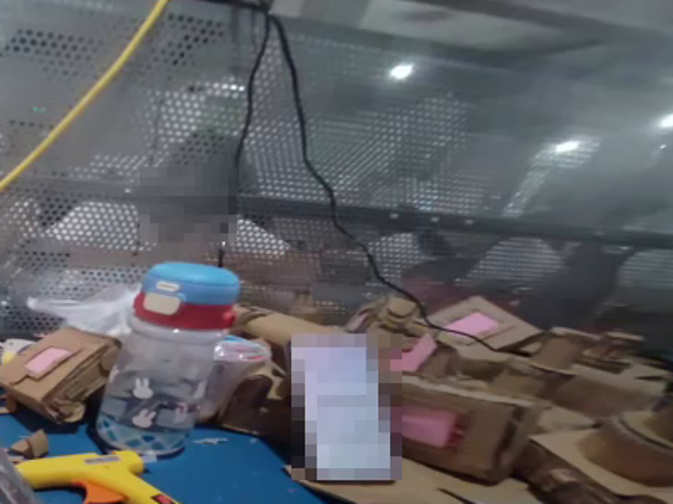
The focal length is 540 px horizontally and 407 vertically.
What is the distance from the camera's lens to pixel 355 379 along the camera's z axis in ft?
1.674

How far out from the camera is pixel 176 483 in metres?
0.403

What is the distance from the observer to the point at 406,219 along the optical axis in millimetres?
966

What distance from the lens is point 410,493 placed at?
0.495m

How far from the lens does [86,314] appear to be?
62.8 cm

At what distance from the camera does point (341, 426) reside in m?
0.493

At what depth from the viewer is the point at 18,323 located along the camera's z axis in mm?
681

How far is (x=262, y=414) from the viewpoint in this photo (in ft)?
1.755
